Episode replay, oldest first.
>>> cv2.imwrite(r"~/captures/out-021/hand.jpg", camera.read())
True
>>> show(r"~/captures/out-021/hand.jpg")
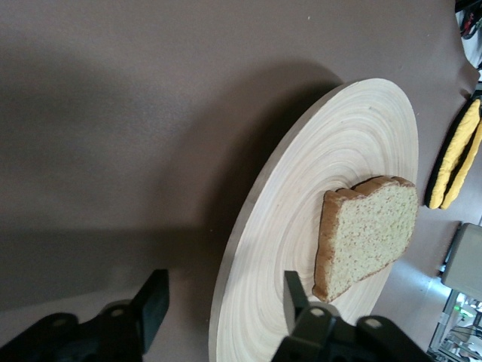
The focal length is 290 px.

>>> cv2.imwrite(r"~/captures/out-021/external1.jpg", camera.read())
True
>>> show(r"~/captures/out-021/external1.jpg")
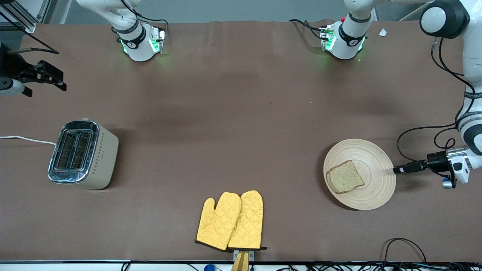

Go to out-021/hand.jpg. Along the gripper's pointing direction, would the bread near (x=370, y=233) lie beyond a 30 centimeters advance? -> Nope
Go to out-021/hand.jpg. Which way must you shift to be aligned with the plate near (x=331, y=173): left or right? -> Right
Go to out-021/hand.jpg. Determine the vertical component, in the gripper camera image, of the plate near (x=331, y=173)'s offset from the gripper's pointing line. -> Up 6.3 centimeters
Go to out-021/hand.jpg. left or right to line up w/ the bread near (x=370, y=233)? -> Right
